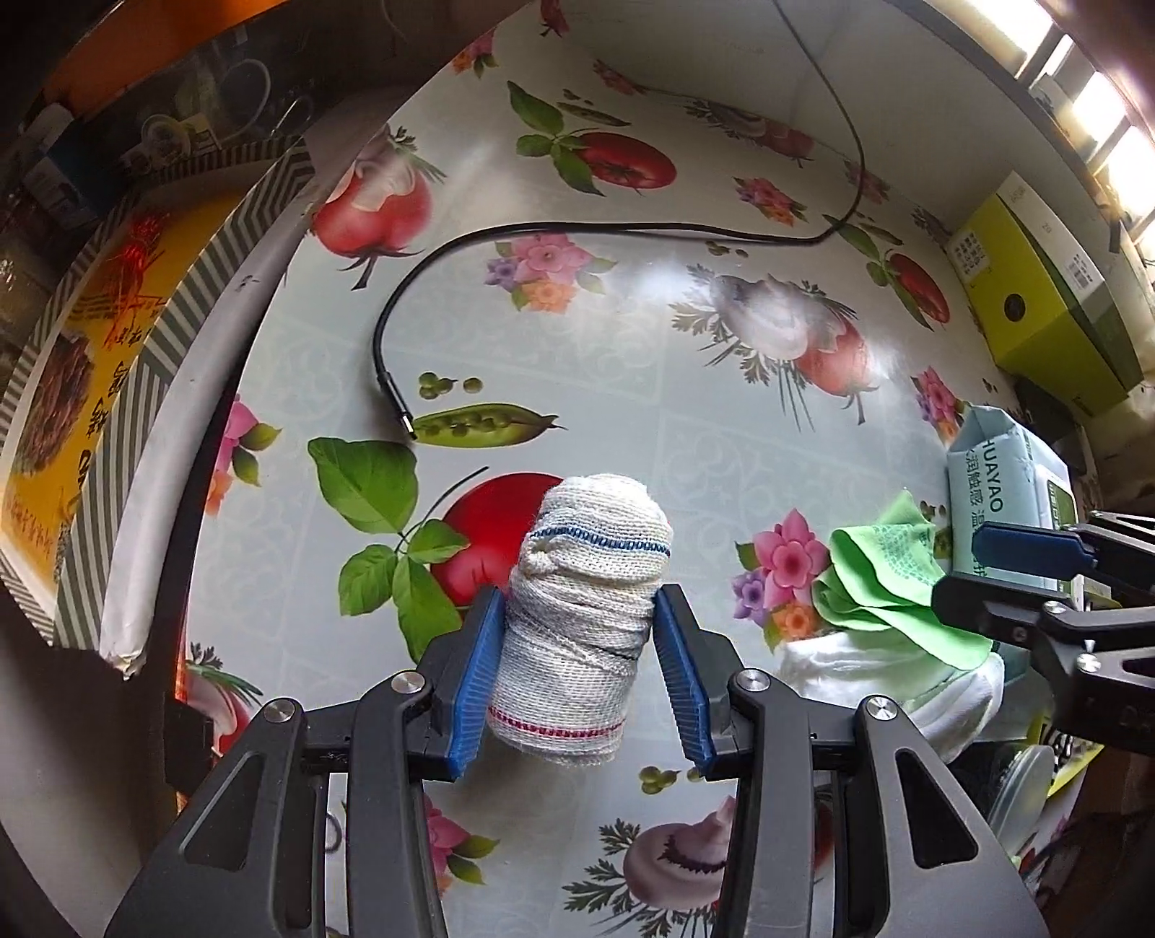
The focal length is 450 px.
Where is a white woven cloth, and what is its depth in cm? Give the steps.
Location: (595, 552)
Edge pixels: (508, 598), (648, 634)
Size in the image = √((648 - 508)² + (634 - 598)²) = 145 px
True size ≈ 3.7 cm
Distance from the camera = focal length × true size / size in the image = 450 × 3.7 / 145 = 11.5 cm
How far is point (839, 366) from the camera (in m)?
0.199
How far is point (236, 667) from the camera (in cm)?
12.6
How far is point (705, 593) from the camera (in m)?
0.157
